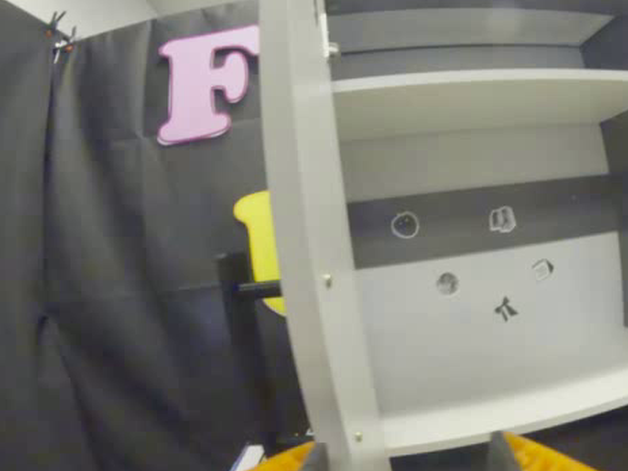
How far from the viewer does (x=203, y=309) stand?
88.3cm

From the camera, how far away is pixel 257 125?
0.924 metres

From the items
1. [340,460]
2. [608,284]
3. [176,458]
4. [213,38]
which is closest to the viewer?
[340,460]

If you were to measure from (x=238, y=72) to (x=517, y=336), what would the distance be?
86.9cm

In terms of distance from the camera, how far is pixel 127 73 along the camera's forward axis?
3.161 ft

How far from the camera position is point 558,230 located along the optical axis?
0.645 m

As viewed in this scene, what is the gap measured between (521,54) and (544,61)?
48mm

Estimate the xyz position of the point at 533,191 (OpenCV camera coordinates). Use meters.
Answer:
(0.363, -0.085, 0.649)

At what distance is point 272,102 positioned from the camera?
0.623ft

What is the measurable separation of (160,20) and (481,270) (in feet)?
3.463

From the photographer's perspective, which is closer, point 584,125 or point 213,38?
point 584,125

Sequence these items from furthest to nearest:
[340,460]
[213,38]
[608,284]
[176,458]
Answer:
1. [213,38]
2. [176,458]
3. [608,284]
4. [340,460]

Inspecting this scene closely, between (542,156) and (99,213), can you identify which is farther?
(99,213)

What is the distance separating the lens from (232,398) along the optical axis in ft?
2.838

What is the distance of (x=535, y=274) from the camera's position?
646 millimetres

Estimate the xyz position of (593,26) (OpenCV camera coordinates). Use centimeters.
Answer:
(44.8, -41.0, 53.4)

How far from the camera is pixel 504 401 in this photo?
0.537 meters

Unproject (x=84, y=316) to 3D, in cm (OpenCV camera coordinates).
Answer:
(-53.8, 20.3, 88.2)

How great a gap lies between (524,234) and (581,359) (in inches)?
10.81

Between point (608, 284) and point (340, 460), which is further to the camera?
point (608, 284)

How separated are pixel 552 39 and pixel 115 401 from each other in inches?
48.53

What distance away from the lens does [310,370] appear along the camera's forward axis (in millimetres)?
189

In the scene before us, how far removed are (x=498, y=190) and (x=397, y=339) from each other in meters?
0.321
